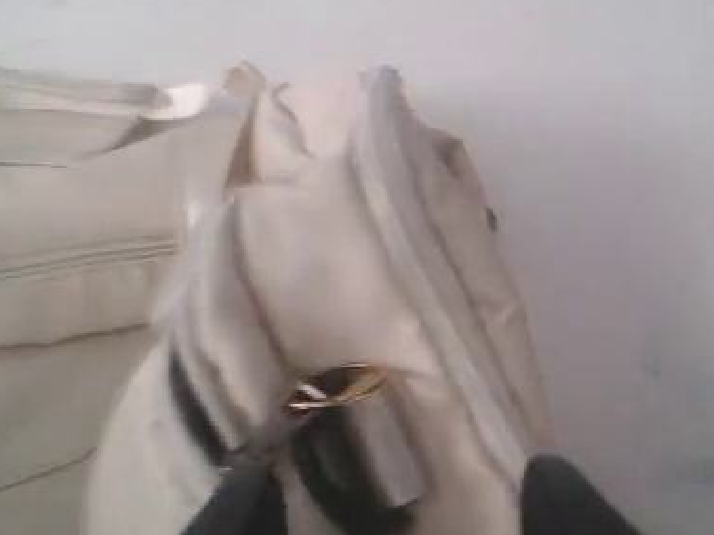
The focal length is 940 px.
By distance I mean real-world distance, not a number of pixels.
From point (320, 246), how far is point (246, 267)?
0.085ft

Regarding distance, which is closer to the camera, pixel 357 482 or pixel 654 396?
pixel 357 482

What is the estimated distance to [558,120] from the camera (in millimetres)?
472

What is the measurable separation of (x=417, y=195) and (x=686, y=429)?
0.183 metres

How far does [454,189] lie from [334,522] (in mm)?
98

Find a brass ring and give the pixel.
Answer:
[347,440]

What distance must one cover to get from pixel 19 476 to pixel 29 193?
0.125 m

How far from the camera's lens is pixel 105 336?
413 mm

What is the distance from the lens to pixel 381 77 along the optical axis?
0.300 m

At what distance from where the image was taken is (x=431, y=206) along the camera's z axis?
0.263 metres

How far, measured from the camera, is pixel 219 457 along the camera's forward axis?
241 mm

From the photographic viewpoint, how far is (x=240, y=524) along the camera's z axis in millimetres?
99

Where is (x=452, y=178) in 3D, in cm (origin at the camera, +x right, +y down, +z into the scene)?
(2.7, -2.6, 27.0)

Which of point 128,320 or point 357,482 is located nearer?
point 357,482

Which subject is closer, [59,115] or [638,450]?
[638,450]

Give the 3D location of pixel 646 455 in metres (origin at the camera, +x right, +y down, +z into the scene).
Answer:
(0.115, 0.075, 0.370)

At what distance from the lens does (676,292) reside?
409 millimetres

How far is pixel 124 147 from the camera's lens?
1.451 feet
